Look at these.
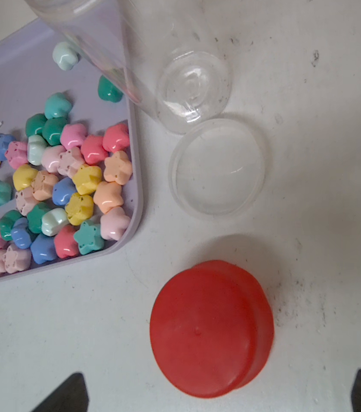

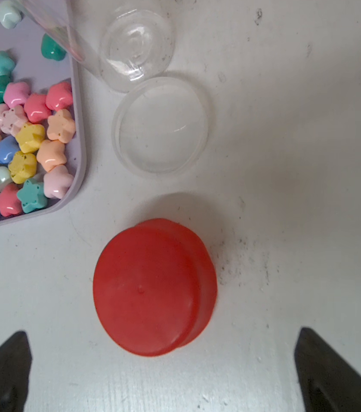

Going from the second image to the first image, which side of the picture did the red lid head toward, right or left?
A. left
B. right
B
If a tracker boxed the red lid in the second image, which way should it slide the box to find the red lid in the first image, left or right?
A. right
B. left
A
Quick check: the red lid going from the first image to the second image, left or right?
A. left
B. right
A
